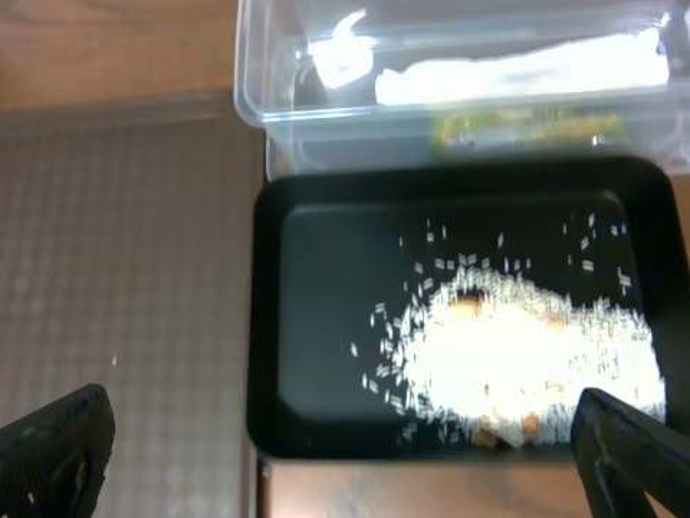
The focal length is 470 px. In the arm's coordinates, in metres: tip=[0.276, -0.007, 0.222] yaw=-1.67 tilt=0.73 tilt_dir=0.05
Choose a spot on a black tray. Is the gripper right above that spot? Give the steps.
Black tray: pixel (332, 220)
Spot straight below the gripper: (384, 407)
Error right in the picture ≈ -0.034 m
Error up in the picture ≈ 0.134 m
Picture right, in the arm's axes = (cos(yaw), sin(yaw)) = (cos(-1.67), sin(-1.67)) = (-0.099, -0.995)
Picture up, in the arm's axes = (-sin(yaw), cos(yaw)) = (0.995, -0.099)
Move = error right × picture right + error up × picture up = -0.034 × (-0.099, -0.995) + 0.134 × (0.995, -0.099) = (0.137, 0.021) m
Target = tip + move = (0.276, -0.007) + (0.137, 0.021) = (0.413, 0.014) m
Length of the move = √(0.137² + 0.021²) = 0.139 m
Lined up (within 0.02 m)? 0.139 ≥ 0.02, so no
